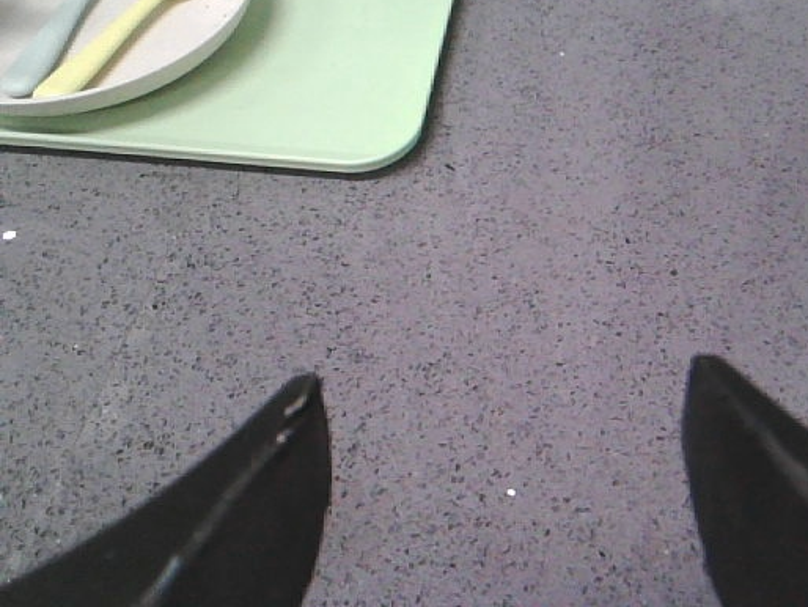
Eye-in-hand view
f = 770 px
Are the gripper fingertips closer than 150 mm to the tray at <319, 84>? No.
